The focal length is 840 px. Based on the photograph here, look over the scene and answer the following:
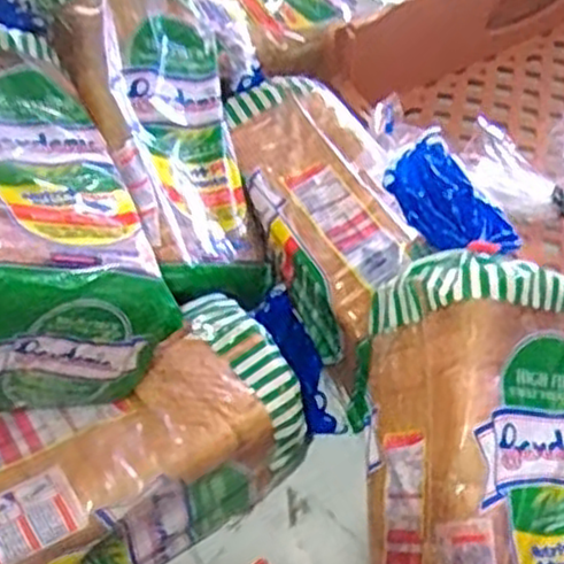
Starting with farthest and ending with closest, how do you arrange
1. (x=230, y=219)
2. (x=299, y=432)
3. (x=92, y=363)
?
(x=230, y=219) → (x=299, y=432) → (x=92, y=363)

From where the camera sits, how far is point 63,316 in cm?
47.6

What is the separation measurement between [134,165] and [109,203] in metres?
0.056

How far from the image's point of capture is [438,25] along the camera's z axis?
32.33 inches

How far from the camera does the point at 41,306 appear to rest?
0.469 metres

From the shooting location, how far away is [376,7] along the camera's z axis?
78.0 centimetres

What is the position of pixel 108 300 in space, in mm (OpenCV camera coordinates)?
(-99, 11, 484)

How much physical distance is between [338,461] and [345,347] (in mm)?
84

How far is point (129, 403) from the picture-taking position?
537mm

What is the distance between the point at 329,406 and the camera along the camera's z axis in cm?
62.9

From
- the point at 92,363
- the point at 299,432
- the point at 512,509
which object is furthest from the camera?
the point at 299,432

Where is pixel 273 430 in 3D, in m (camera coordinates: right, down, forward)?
(-0.005, 0.096, 0.539)

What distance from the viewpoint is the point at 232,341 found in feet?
1.819

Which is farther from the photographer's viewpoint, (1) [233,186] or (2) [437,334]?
(1) [233,186]

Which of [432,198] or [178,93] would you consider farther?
[178,93]

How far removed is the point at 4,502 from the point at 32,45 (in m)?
0.336

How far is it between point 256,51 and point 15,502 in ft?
1.407

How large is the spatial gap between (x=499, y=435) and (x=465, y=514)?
0.049 m

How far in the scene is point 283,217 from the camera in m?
0.628

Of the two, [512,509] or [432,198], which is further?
[432,198]

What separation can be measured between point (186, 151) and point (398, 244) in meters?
0.173

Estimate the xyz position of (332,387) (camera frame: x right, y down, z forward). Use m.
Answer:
(0.038, 0.080, 0.628)

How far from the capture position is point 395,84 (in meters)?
0.841
